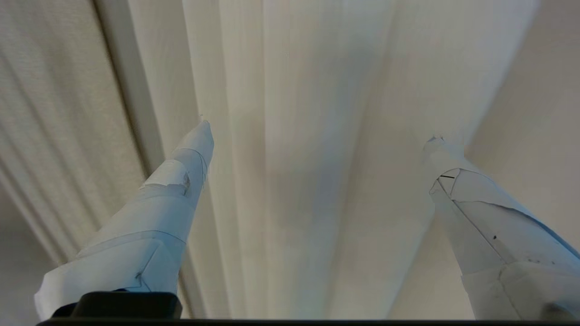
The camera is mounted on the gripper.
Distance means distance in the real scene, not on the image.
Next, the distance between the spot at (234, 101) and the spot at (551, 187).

9.5 inches.

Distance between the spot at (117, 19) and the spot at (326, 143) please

7.1 inches.

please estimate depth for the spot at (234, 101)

9.4 inches.

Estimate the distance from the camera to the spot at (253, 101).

9.3 inches.

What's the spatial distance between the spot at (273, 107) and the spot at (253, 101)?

0.7 inches.

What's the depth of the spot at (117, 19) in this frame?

8.3 inches.

